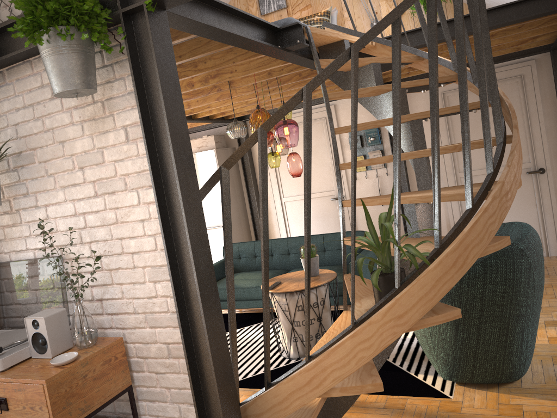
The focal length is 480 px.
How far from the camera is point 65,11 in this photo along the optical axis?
74.1 inches

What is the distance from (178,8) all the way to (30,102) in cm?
88

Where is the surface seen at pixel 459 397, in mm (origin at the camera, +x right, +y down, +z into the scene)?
(1136, 1306, 3019)

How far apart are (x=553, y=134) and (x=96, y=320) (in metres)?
5.33

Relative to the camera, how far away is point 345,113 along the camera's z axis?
6566 millimetres

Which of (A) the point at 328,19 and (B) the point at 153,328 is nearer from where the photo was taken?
(B) the point at 153,328

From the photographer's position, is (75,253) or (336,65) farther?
(75,253)

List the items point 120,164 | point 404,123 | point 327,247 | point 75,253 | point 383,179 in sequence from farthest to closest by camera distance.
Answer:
point 383,179, point 327,247, point 404,123, point 75,253, point 120,164

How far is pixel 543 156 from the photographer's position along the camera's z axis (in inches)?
221

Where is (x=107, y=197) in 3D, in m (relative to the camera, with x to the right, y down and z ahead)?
(-0.80, 0.04, 2.24)

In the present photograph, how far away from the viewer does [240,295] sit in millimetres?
5181

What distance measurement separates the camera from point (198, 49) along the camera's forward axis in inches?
117

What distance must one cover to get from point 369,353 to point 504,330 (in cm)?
137

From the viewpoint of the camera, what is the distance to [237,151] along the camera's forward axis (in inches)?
83.1

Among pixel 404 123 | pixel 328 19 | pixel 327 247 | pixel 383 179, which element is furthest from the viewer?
pixel 383 179

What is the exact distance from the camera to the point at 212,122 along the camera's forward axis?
257 inches

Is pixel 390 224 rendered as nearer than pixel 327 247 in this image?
Yes

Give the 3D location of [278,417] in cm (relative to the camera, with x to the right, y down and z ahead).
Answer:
(0, 101, 212)

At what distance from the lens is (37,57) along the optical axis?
7.62ft

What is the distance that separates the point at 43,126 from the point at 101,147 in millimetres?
386

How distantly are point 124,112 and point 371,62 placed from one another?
73.6 inches

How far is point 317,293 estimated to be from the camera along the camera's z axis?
393cm

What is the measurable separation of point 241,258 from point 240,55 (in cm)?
304
